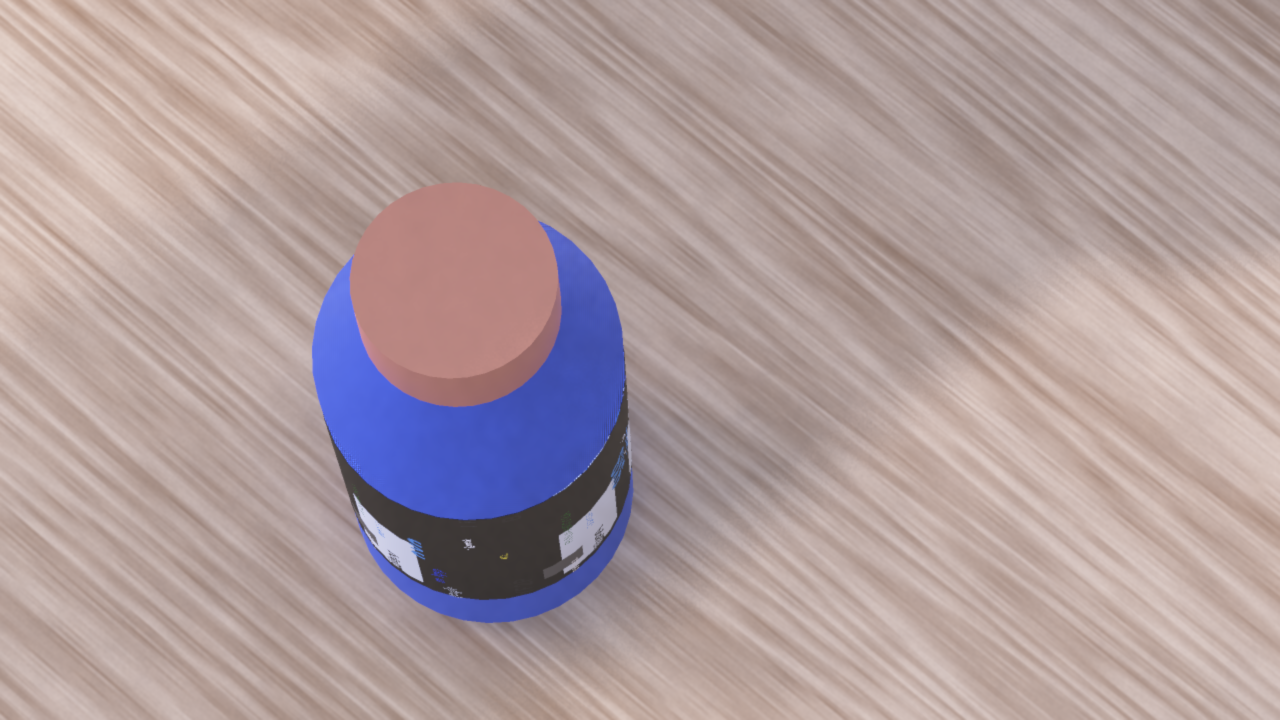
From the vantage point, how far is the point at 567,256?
56.4 cm

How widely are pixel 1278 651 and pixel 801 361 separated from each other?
9.4 cm

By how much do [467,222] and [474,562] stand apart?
7.3 centimetres

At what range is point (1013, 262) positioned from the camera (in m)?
0.646

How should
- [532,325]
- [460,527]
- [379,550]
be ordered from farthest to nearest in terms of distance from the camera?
[379,550] → [460,527] → [532,325]

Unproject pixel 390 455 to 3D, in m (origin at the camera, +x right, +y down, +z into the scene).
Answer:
(-0.037, 0.014, 0.557)

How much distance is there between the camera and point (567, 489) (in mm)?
572

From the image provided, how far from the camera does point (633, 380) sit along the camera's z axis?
64.1 cm

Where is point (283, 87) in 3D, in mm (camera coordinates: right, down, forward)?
(-63, -48, 660)

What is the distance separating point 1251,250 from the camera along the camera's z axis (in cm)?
64.6

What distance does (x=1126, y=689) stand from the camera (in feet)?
2.039

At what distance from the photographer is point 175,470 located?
2.090 feet

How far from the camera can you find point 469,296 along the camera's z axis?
537 millimetres

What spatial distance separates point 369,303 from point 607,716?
114 millimetres

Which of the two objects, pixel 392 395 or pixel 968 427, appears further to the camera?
pixel 968 427

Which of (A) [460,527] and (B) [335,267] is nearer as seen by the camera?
(A) [460,527]

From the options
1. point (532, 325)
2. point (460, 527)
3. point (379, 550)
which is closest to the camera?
point (532, 325)

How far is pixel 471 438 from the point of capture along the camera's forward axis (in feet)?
1.807

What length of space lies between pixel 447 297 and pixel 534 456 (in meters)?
0.033

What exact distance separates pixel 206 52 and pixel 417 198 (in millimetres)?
132

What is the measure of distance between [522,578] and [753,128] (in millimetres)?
99

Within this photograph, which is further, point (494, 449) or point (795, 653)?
point (795, 653)

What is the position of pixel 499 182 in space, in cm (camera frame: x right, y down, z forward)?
(-2.5, -3.1, 65.3)
